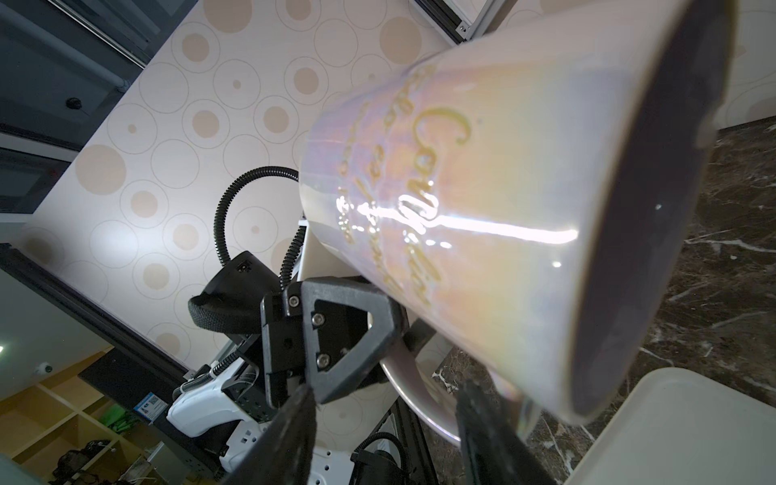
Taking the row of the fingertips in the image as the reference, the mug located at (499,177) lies above it.
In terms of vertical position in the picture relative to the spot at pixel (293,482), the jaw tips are further up.
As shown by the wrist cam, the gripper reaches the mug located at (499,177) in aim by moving up.
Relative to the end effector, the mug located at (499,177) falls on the right.
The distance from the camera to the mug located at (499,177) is 5 cm.
